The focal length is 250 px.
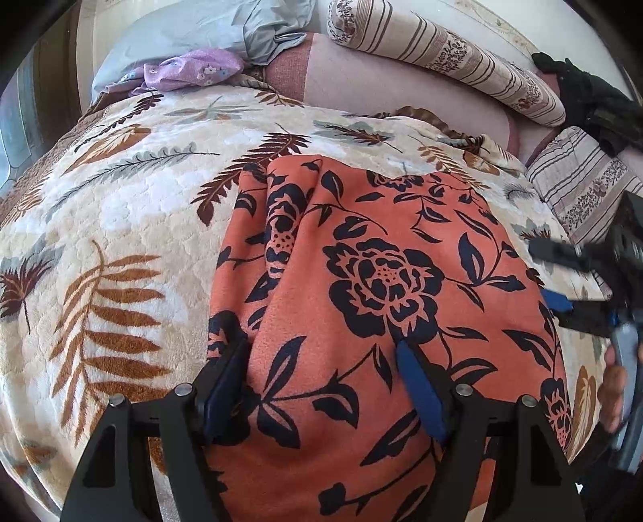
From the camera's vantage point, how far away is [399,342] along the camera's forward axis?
4.11 inches

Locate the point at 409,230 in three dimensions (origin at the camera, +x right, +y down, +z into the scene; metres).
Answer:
(0.059, -0.030, 0.156)

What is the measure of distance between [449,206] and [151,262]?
23.6cm

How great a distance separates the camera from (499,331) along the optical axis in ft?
0.393

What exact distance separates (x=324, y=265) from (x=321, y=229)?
2.5 centimetres

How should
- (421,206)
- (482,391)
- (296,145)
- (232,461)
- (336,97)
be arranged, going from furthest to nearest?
(336,97) > (296,145) > (421,206) > (482,391) > (232,461)

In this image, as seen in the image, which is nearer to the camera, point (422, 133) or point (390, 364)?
point (390, 364)

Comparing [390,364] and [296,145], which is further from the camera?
[296,145]

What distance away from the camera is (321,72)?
1.378 ft

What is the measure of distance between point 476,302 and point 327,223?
10.4 centimetres

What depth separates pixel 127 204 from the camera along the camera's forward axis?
0.586ft

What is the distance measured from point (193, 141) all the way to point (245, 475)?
34.8 centimetres

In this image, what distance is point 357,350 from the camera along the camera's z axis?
9.8cm

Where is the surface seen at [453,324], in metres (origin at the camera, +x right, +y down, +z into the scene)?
(0.073, 0.027, 0.120)

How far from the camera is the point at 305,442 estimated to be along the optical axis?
0.076 metres

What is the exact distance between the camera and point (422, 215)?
0.169 m

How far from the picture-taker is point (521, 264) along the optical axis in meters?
0.149
